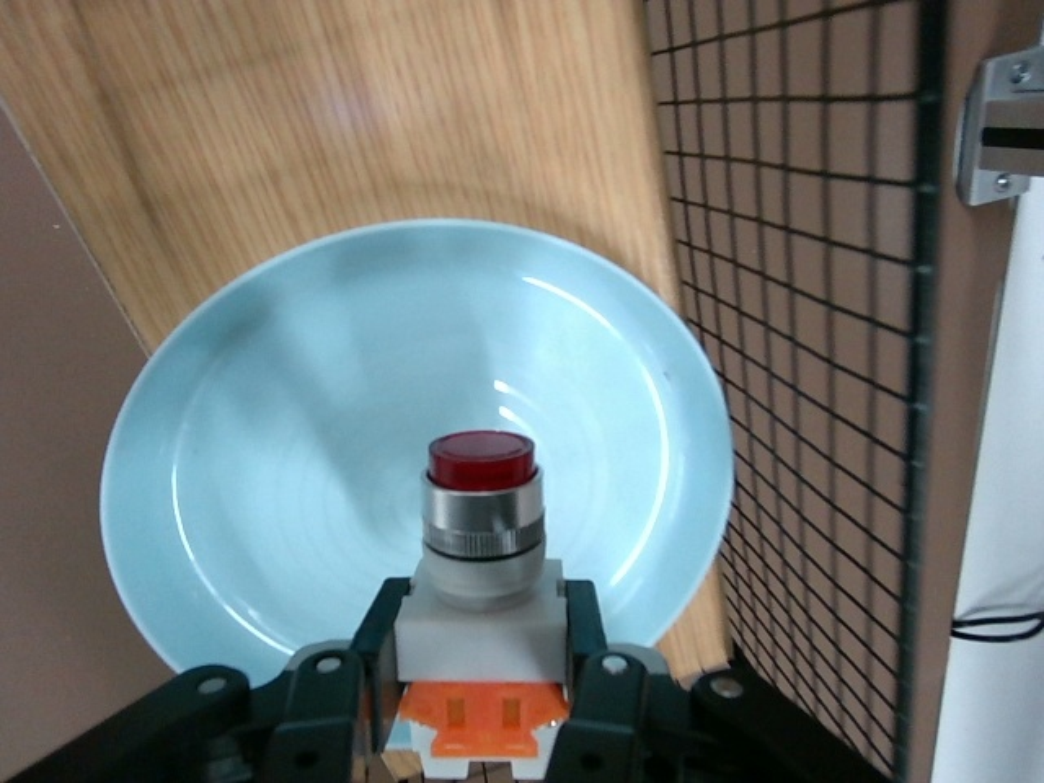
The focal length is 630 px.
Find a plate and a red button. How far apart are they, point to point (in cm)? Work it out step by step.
Plate: pixel (266, 457), depth: about 19.0 cm
Red button: pixel (480, 460), depth: about 13.0 cm
Gap across the image: about 6.9 cm
Depth gap = 19.0 - 13.0 = 6.0 cm
Straight-line distance = sqrt(gap across the image^2 + depth gap^2) = sqrt(6.9^2 + 6.0^2) = 9.1 cm
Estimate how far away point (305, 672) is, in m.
0.12
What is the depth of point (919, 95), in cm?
9.4
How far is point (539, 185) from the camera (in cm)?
17.6
